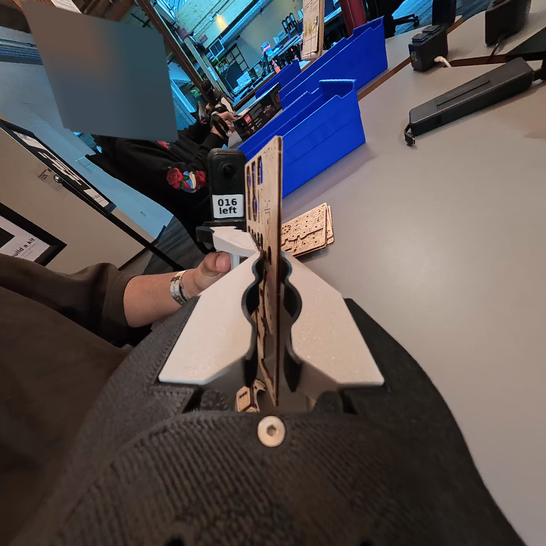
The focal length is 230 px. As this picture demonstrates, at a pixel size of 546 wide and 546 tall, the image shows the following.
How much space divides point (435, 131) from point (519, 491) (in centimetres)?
40.6

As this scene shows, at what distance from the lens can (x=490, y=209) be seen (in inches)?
8.60

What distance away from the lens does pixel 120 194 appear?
3.792 meters

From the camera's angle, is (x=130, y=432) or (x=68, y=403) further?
(x=68, y=403)

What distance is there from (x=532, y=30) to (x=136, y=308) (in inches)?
31.07

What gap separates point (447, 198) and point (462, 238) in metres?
0.065

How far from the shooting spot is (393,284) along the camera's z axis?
22.7cm

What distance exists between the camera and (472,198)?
0.236 m

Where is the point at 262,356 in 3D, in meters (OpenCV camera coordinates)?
(-0.008, 0.068, 0.186)

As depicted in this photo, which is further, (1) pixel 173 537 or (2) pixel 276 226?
(2) pixel 276 226

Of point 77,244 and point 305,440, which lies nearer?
point 305,440

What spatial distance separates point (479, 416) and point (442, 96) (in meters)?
0.432

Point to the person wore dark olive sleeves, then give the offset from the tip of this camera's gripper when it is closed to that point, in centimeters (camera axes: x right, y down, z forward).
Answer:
[59, 295], offset (-34.3, 5.0, 21.6)

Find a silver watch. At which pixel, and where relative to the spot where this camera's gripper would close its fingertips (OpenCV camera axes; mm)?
(177, 288), offset (-150, 39, 205)

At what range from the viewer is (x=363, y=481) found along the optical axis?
43 mm

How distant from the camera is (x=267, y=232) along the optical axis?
5.61 inches

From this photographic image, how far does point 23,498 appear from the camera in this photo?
21.7 centimetres

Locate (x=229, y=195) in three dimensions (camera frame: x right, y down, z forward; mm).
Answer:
(-54, -96, 285)

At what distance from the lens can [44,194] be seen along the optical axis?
3.100 metres
